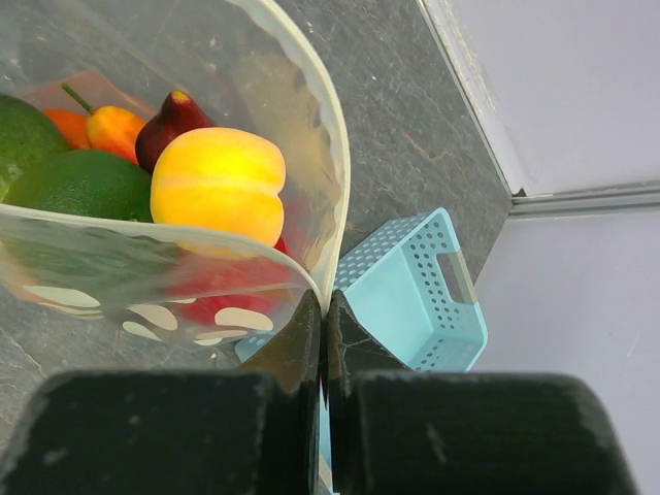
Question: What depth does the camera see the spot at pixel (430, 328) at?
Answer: About 23.2 inches.

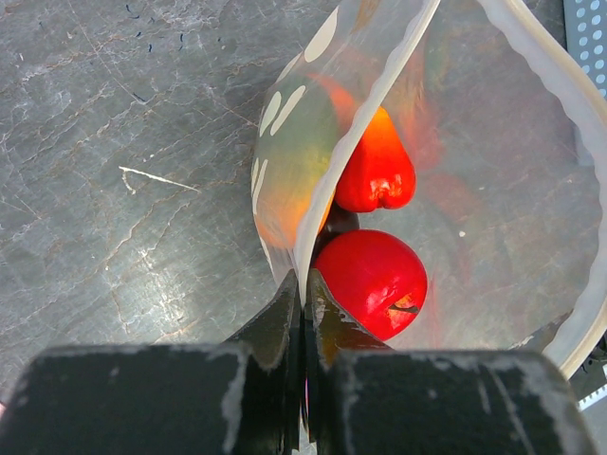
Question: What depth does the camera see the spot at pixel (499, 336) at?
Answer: About 16.6 inches.

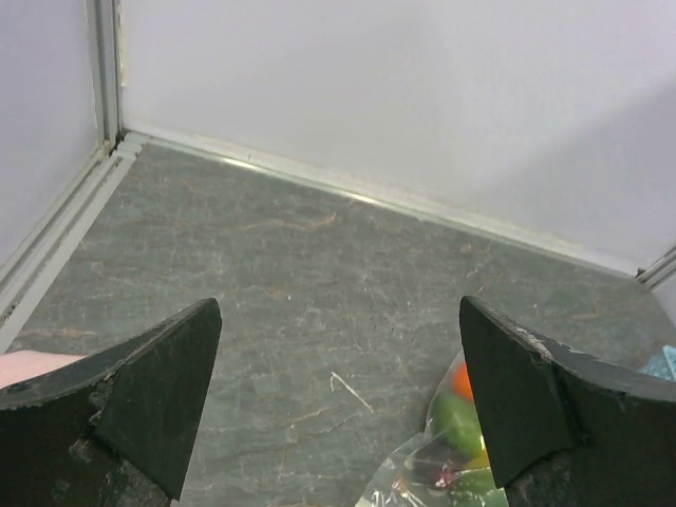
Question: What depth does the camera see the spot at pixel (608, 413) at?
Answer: About 2.6 inches.

